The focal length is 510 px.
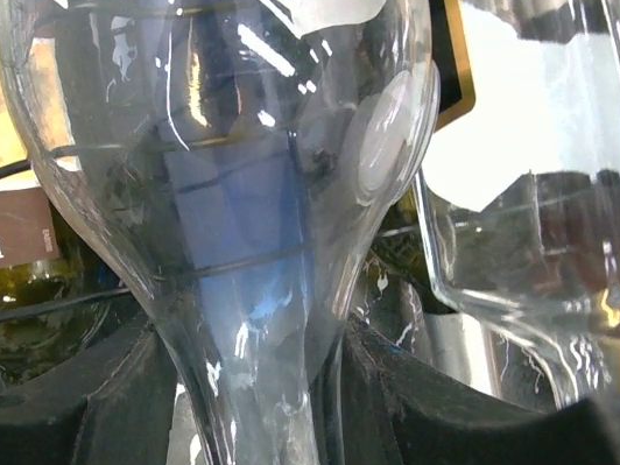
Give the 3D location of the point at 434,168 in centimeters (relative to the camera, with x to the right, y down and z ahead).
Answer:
(3.2, -1.7, 13.6)

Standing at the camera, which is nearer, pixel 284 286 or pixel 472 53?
pixel 284 286

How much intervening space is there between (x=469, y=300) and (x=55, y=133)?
0.371ft

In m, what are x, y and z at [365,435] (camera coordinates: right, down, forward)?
(0.010, 0.037, 0.093)

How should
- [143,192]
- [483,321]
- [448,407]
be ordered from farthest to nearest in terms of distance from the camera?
[483,321] → [143,192] → [448,407]

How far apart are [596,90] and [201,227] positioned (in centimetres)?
8.6

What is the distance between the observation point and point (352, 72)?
0.097 m

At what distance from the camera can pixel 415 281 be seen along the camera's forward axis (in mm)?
233

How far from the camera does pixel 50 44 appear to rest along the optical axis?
0.090 meters

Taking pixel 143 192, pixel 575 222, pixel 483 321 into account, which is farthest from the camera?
pixel 483 321

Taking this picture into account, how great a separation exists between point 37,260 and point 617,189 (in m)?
0.172

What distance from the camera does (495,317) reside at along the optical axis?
14.2cm

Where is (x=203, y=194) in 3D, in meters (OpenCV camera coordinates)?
(-0.020, -0.007, 0.093)

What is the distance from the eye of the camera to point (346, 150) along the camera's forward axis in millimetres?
100

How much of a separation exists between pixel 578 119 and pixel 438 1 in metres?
0.041

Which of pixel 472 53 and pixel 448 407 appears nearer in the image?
pixel 448 407

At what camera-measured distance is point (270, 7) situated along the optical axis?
88 millimetres

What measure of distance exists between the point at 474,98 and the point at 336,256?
0.052 meters

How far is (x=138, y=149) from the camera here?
0.300ft

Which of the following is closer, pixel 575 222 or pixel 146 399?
pixel 146 399

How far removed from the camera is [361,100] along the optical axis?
100 millimetres

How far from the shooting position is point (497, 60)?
118 mm
